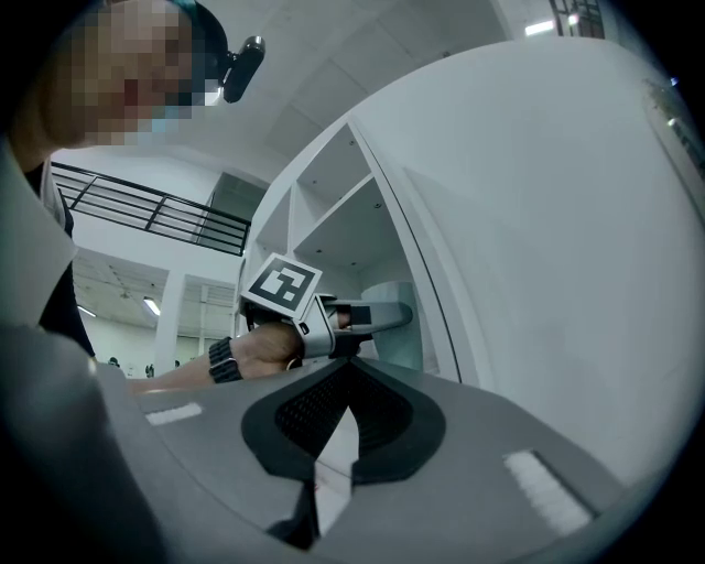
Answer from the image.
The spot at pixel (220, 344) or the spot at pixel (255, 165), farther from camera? The spot at pixel (255, 165) is the more distant one.
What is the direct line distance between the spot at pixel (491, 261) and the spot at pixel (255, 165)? I get 166.4 in.
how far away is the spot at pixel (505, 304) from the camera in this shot The depth is 10.1 in.
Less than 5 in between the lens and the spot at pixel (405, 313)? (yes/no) no
